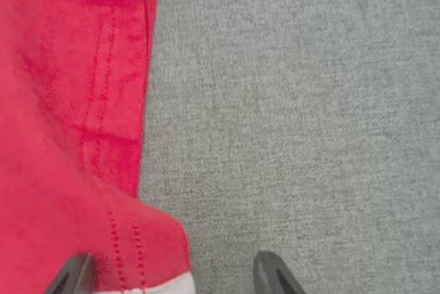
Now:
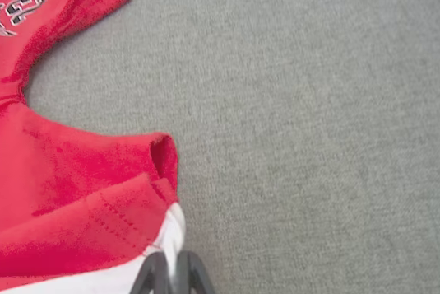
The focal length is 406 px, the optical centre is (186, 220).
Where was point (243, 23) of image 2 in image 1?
out of view
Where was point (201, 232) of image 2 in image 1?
[180, 56]
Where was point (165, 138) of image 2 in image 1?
out of view
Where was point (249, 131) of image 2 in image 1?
out of view
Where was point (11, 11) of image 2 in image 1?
out of view
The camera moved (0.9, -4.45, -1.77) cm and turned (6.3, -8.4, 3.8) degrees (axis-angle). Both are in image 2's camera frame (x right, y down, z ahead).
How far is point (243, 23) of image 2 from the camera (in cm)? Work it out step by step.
Match in image 1: out of view, so can't triangulate
Depth ≈ 19.7 cm
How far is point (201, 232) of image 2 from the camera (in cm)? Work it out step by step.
Match in image 1: (180, 56)
Lens distortion: small
With the camera's turn undone = (180, 56) rotated by (-6.3, 8.4, -3.8) degrees = (230, 104)
Shift in y = 104 - 232 = -128 px
Pixels from centre = 104 - 220 = -116 px
Depth = (focal length * move down - pixels from centre * move ahead) / shift = (406 * (-4.45) - (-116) * (-1.77)) / (-128) = (-1806.7 - 205.32) / (-128) = -2012.02 / (-128) = 15.7 cm
